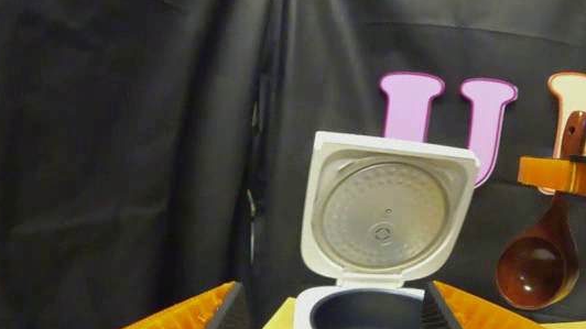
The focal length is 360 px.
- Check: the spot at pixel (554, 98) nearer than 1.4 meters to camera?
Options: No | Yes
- Yes
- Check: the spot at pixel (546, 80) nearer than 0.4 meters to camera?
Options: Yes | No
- No
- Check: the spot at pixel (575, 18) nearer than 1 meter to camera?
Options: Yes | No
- Yes
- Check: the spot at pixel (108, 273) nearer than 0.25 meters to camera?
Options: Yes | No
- No
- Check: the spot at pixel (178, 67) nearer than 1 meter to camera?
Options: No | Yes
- Yes
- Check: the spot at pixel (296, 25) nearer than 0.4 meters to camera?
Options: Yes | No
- No
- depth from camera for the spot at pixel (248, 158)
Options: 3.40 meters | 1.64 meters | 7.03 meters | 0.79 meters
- 0.79 meters
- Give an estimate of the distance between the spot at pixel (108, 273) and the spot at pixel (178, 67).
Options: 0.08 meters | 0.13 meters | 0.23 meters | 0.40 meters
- 0.40 meters
